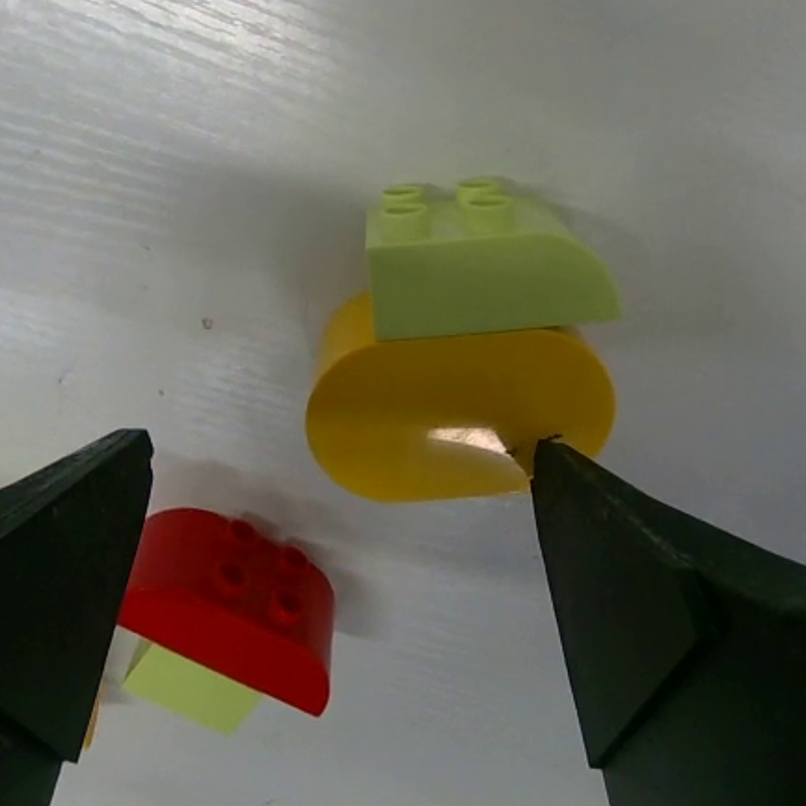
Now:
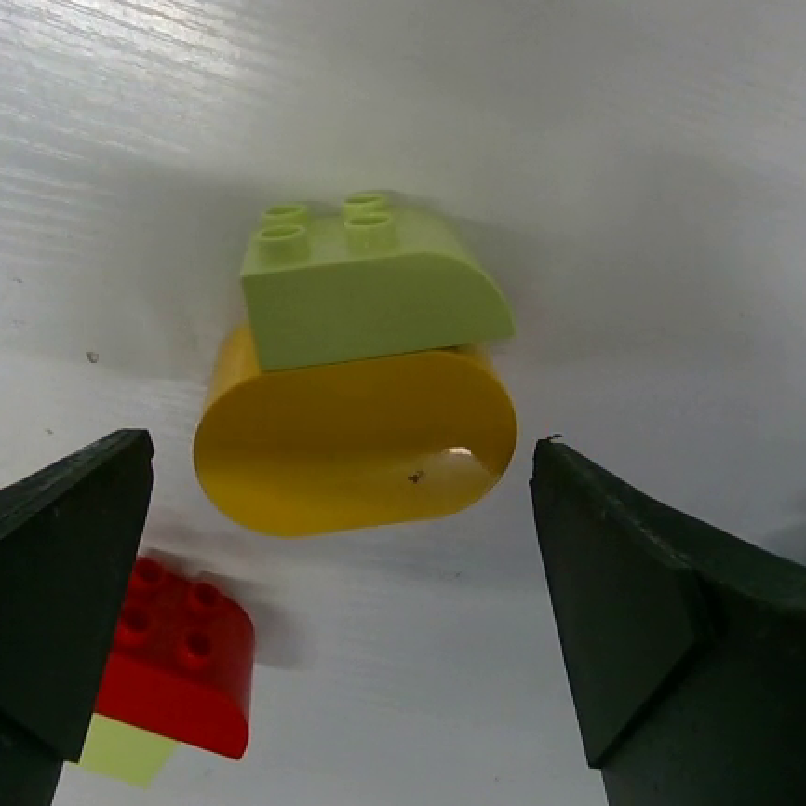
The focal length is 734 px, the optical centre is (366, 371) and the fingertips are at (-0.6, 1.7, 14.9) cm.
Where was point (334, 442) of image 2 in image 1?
[439, 411]
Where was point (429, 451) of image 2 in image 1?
[529, 425]
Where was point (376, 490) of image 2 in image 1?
[477, 460]
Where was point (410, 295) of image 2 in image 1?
[523, 274]
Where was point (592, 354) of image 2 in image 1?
[691, 343]
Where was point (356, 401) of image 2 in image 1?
[464, 374]
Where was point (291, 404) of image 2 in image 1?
[402, 373]
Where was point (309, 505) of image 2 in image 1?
[410, 472]
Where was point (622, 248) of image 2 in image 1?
[725, 242]
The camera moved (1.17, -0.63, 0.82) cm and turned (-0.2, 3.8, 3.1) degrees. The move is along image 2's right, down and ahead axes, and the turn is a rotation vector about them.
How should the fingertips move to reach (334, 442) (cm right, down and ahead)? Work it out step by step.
Match in image 1: (439, 411)
Lens distortion: small
With the camera's turn undone = (439, 411) rotated by (0.2, -3.8, -3.1) degrees = (392, 406)
Parallax in x = 392 - 334 = 58 px
Pixels from centre = 392 - 366 = 26 px
Depth = (focal length * move right - pixels from centre * move ahead) / parallax = (734 * 1.17 - 26 * 0.82) / 58 = (858.78 - 21.32) / 58 = 837.46 / 58 = 14.4 cm
Right of the camera = (x - centre x) * depth / focal length = (334 - 366) * 14.4 / 734 = -0.6 cm
Down from the camera = (y - centre y) * depth / focal length = (442 - 371) * 14.4 / 734 = 1.4 cm
Offset = (right, down, depth) - fingertips = (-0.6, 1.4, 14.4) - (-0.6, 1.7, 14.9) = (0.0, -0.3, -0.5) cm
Would the fingertips close on that exact spot? yes
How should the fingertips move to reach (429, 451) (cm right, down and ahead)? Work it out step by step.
Match in image 1: (529, 425)
Lens distortion: small
With the camera's turn undone = (529, 425) rotated by (0.2, -3.8, -3.1) degrees = (481, 414)
Parallax in x = 481 - 429 = 52 px
Pixels from centre = 481 - 366 = 115 px
Depth = (focal length * move right - pixels from centre * move ahead) / parallax = (734 * 1.17 - 115 * 0.82) / 52 = (858.78 - 94.3) / 52 = 764.48 / 52 = 14.7 cm
Right of the camera = (x - centre x) * depth / focal length = (429 - 366) * 14.7 / 734 = 1.3 cm
Down from the camera = (y - centre y) * depth / focal length = (451 - 371) * 14.7 / 734 = 1.6 cm
Offset = (right, down, depth) - fingertips = (1.3, 1.6, 14.7) - (-0.6, 1.7, 14.9) = (1.9, -0.1, -0.2) cm
Would the fingertips close on that exact spot? yes
